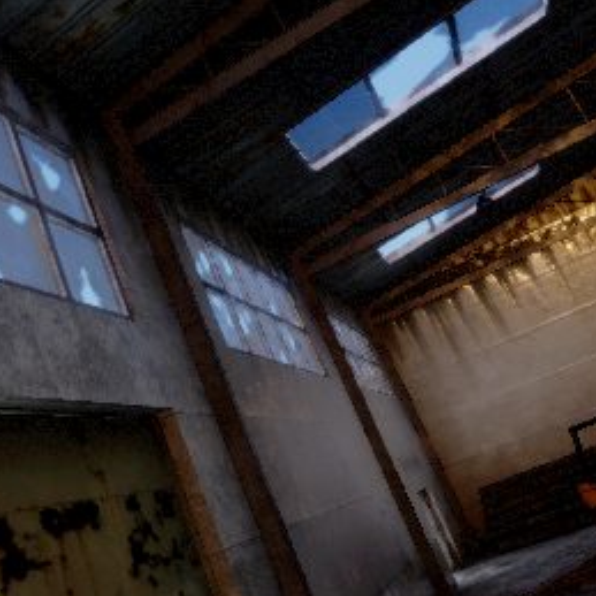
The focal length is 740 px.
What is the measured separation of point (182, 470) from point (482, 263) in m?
18.2

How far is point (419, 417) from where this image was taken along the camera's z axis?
23.3 m

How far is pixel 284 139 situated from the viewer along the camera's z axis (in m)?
11.9

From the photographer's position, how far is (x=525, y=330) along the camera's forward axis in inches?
903

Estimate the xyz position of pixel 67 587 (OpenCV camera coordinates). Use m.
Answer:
(-1.52, 1.91, 4.56)

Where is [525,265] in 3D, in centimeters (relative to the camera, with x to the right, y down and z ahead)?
(643, -89, 2326)

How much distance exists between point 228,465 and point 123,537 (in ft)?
7.28

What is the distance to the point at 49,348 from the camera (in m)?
5.29

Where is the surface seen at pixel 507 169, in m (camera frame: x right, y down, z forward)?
(3.95, -2.51, 15.64)

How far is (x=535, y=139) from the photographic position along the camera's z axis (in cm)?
1821

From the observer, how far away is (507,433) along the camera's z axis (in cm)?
2256

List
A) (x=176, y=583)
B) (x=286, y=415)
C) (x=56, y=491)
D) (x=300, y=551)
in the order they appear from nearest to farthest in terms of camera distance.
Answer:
(x=56, y=491), (x=176, y=583), (x=300, y=551), (x=286, y=415)

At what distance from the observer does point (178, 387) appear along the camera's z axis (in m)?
7.29

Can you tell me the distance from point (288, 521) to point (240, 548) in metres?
1.71

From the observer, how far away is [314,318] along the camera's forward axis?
16042 millimetres

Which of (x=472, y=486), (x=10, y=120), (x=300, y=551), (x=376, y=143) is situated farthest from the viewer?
(x=472, y=486)

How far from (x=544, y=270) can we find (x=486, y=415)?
453 centimetres

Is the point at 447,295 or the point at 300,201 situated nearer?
the point at 300,201

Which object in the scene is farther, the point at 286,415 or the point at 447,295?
the point at 447,295

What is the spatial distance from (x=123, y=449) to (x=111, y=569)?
1.19 meters

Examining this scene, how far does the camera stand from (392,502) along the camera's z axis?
1468cm

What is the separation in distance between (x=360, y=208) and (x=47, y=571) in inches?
501

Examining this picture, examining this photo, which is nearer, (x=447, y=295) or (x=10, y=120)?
(x=10, y=120)
